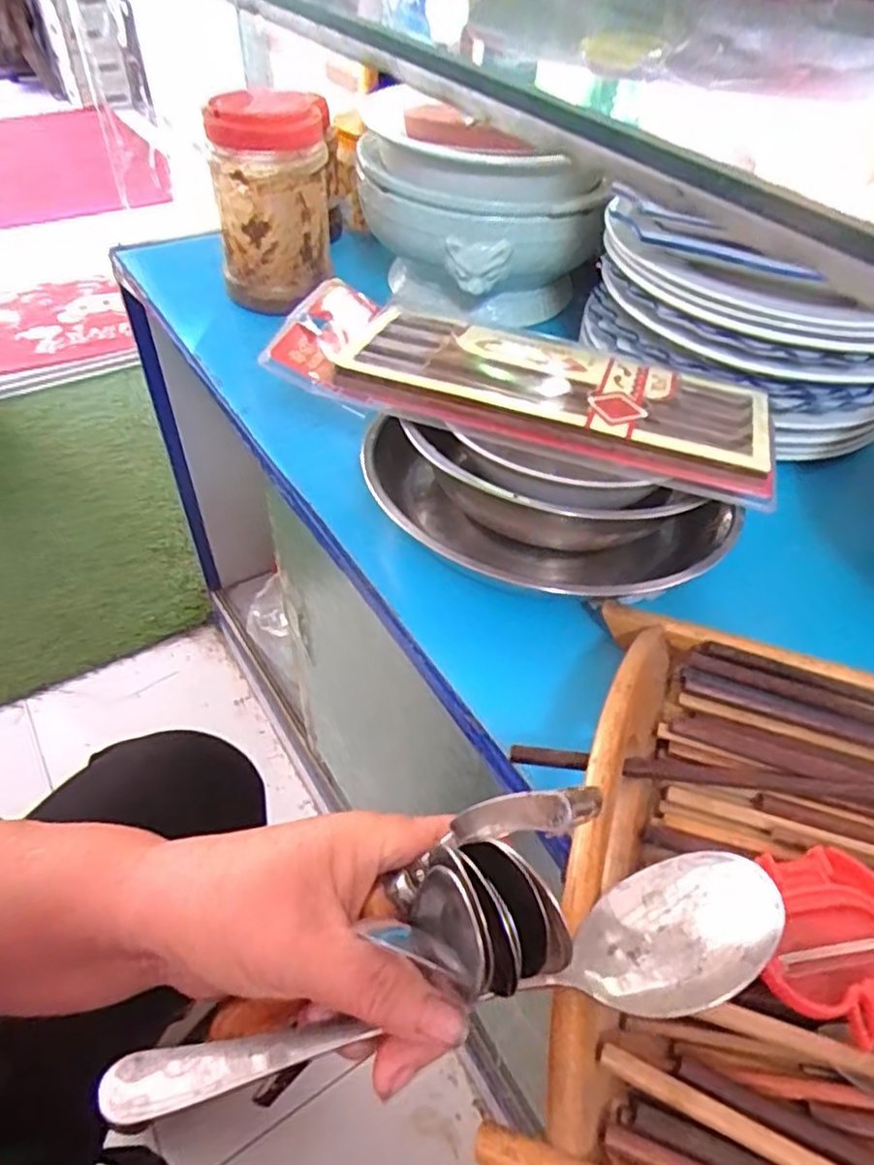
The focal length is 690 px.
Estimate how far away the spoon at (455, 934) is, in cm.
21.6
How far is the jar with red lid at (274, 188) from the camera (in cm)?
58.2
